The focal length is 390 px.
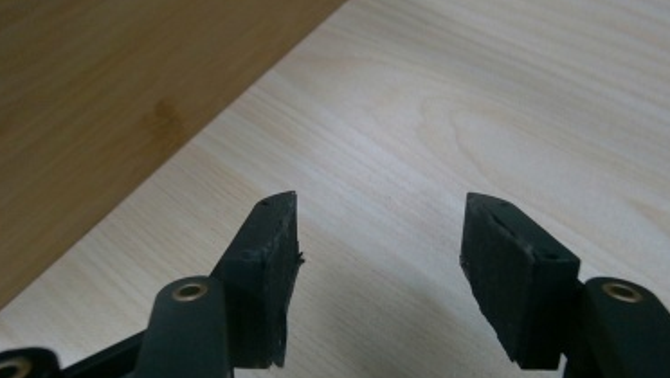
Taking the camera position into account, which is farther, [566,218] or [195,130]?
[195,130]

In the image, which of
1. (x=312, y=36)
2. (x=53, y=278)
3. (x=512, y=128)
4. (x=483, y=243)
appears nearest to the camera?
(x=483, y=243)

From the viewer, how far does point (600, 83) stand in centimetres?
15.8

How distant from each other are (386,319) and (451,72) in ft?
0.346

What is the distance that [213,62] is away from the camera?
14.1cm

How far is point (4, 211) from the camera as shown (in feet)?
0.355

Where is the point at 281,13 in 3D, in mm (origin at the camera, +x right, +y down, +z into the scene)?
(-21, -70, 157)

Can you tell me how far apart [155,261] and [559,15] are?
0.656 ft

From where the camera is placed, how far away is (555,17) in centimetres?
17.9

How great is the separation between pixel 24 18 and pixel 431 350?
131mm

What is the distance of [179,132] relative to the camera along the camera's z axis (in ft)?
0.476

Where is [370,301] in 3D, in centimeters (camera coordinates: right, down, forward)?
(1.1, 3.5, 12.0)

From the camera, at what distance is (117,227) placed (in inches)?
5.33

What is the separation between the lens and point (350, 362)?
111 millimetres

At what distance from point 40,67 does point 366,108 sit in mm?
103

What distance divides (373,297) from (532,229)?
0.189 ft

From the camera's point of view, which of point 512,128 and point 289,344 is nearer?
point 289,344

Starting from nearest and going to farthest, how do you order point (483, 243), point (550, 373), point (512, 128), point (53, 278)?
point (483, 243), point (550, 373), point (53, 278), point (512, 128)

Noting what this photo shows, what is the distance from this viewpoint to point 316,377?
4.33 inches

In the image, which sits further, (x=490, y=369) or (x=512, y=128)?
(x=512, y=128)

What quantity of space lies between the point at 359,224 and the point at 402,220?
15mm

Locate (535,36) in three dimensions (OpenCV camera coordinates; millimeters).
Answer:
(90, -68, 173)

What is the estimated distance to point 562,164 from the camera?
140 mm
